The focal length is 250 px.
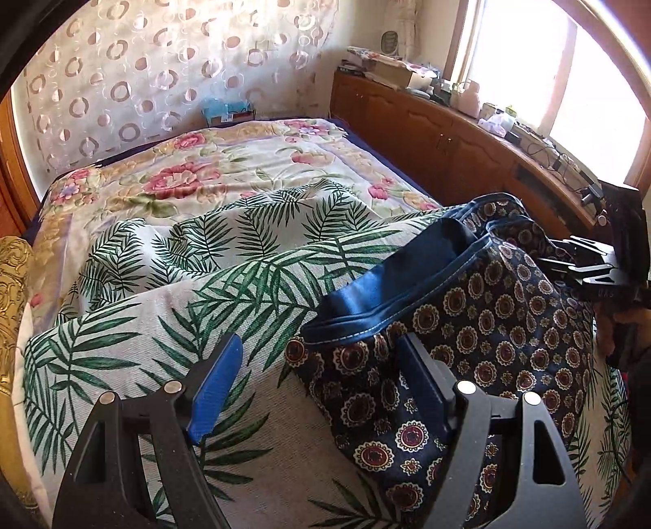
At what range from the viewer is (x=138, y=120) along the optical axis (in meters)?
1.084

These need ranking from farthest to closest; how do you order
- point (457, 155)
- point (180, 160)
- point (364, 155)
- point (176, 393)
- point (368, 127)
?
point (368, 127)
point (457, 155)
point (364, 155)
point (180, 160)
point (176, 393)

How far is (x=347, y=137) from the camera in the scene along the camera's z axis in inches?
42.06

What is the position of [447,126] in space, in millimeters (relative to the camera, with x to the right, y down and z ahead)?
(686, -784, 1049)

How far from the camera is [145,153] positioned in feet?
2.553

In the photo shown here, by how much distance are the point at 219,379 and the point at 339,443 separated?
2.46 inches

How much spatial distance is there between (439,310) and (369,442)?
0.078 meters

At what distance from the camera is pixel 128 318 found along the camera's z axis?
0.391 ft

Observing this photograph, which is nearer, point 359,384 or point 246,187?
point 359,384

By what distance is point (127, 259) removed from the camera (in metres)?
0.318

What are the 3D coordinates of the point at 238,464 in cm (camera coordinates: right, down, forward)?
(-3.7, 8.8, 8.6)

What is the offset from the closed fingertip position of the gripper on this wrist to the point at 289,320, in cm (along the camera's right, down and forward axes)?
(-1.6, -0.8, 0.8)

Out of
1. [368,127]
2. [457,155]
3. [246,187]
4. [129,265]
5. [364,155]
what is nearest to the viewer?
[129,265]

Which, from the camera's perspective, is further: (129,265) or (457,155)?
(457,155)

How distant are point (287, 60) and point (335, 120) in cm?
71.6

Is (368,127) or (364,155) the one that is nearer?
(364,155)

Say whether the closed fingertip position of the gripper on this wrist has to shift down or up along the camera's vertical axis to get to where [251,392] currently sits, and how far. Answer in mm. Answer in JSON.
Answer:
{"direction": "down", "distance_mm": 24}

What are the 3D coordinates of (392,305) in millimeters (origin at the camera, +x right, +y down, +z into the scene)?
(36, 16, 120)

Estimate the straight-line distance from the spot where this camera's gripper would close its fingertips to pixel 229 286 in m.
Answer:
0.062

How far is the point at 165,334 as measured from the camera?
12.0 centimetres

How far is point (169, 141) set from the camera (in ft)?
2.777

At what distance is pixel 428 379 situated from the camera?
0.254 ft

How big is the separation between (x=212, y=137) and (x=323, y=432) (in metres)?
1.127

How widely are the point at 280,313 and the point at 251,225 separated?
34.3 centimetres

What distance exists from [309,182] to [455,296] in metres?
0.663

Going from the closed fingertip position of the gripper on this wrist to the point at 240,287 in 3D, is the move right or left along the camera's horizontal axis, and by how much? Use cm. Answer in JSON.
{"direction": "left", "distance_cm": 4.7}

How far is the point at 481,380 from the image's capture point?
0.114 metres
